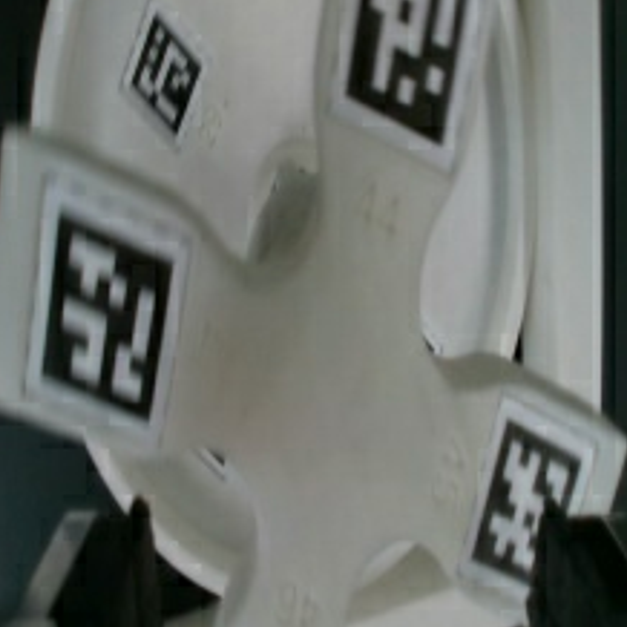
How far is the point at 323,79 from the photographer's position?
0.084 meters

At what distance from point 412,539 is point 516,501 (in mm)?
24

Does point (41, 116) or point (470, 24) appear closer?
point (470, 24)

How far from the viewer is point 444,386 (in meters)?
0.095

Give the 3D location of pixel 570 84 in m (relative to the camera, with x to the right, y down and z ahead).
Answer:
(0.101, -0.050, 0.177)

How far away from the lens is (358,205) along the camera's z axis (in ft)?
0.289

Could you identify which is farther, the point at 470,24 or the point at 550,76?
the point at 550,76

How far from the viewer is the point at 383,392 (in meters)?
0.094

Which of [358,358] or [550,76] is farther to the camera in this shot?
[550,76]

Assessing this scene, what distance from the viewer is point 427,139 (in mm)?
88

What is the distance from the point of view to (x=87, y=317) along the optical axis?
8.6 cm

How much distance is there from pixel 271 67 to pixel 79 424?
12.3 centimetres

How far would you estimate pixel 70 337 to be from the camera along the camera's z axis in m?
0.086

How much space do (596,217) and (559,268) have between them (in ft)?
0.059

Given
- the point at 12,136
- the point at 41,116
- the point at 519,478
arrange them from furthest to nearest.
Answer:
the point at 41,116 → the point at 519,478 → the point at 12,136

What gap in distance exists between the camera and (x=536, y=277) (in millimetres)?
203

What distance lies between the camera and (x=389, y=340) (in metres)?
0.093

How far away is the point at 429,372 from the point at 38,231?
76 mm

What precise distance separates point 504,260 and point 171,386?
165mm

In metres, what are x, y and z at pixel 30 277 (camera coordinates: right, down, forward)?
(-0.051, -0.004, 0.084)

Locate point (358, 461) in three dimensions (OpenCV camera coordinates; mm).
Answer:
(9, 18, 96)

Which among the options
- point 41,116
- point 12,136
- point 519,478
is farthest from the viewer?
point 41,116
